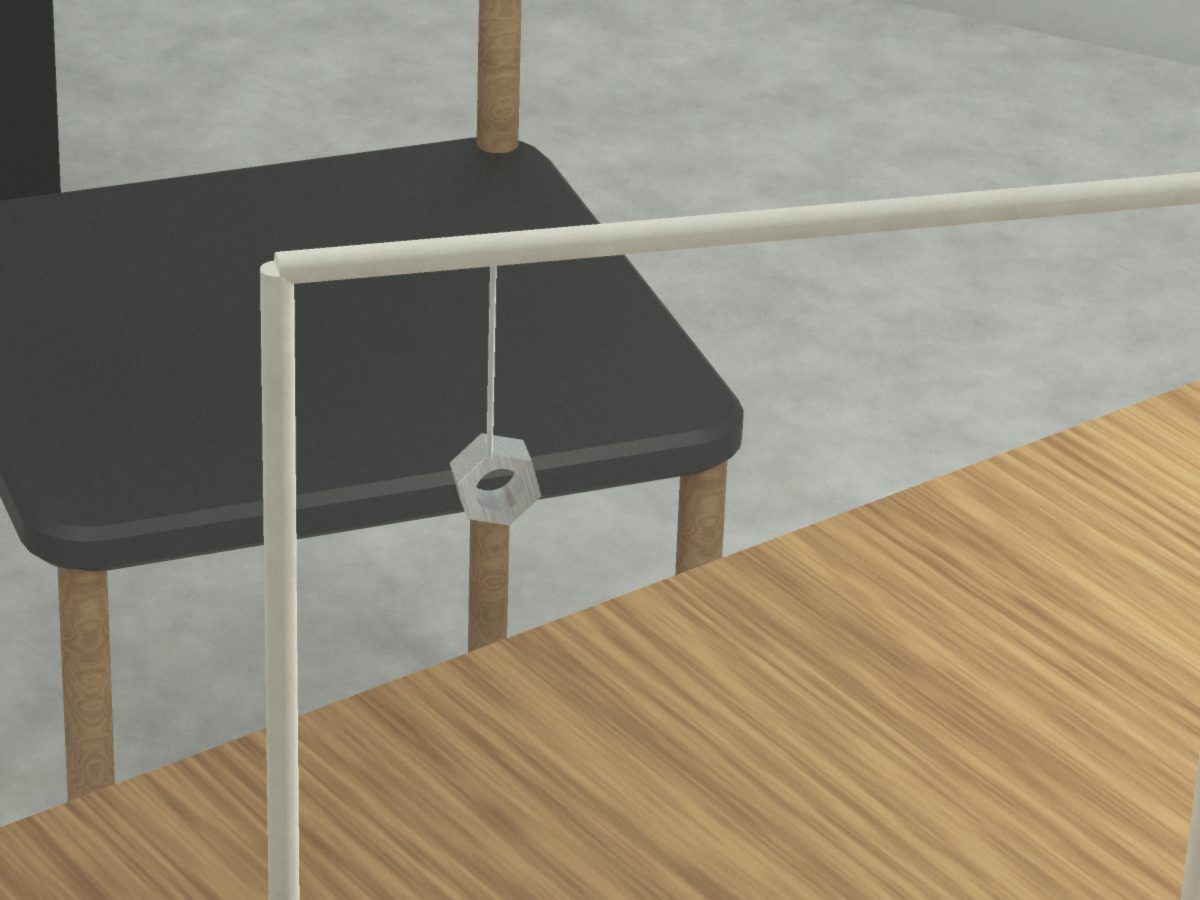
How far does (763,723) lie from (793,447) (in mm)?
1519

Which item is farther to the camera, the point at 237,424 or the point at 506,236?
the point at 237,424

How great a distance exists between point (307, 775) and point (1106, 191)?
53.6 centimetres

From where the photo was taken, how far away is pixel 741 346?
3420 mm

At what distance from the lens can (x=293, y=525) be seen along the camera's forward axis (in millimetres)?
1320

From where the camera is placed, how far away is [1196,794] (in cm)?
147.6

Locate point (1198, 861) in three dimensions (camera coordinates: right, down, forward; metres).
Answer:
(0.220, 0.152, 1.488)

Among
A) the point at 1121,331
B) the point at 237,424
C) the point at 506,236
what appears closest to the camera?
the point at 506,236

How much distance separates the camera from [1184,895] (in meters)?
1.50

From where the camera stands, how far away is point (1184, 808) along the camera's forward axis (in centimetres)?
172.0

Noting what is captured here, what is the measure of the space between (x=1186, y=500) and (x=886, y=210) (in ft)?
2.17

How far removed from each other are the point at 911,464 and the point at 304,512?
1043 mm

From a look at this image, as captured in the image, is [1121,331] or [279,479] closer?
[279,479]

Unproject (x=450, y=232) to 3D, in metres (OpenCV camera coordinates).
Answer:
(-0.096, -0.139, 2.589)

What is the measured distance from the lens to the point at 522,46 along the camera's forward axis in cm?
392.4

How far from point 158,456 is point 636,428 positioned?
0.28 m

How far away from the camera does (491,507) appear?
1.34 meters

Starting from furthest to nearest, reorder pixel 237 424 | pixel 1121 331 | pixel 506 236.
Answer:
pixel 1121 331
pixel 237 424
pixel 506 236

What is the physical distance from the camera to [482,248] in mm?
1284

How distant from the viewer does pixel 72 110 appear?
3.77m

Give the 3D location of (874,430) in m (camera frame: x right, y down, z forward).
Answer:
(0.225, -0.016, 3.305)

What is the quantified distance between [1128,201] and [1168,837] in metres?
0.45
